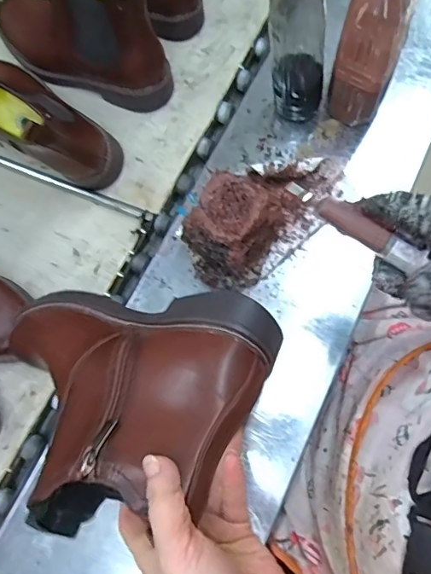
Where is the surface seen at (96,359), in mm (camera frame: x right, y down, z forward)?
(-89, 55, 370)

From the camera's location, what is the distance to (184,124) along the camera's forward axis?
624 mm

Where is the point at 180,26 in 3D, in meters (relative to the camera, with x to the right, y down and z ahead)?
(-0.047, -0.349, 0.648)

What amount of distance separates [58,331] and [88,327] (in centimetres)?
3.0

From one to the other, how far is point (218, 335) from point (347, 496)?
172mm

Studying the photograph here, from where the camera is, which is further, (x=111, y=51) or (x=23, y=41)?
(x=23, y=41)

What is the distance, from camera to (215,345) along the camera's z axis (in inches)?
13.22

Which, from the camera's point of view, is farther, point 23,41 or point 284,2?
point 23,41

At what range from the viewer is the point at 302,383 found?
0.913m

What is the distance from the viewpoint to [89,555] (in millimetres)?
455

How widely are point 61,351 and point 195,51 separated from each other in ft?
1.526

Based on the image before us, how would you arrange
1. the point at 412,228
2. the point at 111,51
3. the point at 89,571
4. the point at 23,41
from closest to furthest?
the point at 412,228
the point at 89,571
the point at 111,51
the point at 23,41

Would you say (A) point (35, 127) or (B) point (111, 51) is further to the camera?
(B) point (111, 51)

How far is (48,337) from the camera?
0.419 metres

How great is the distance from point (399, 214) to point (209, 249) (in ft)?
0.622

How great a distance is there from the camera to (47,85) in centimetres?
65.6

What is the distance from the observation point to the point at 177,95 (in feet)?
2.100

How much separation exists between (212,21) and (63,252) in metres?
0.383

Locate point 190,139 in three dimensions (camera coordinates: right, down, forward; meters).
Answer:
(-0.031, -0.187, 0.615)

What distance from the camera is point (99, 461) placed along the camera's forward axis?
0.986 feet

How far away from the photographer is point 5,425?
1.729 ft

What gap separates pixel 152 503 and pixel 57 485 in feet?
0.257

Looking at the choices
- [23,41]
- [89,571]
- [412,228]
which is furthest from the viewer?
[23,41]
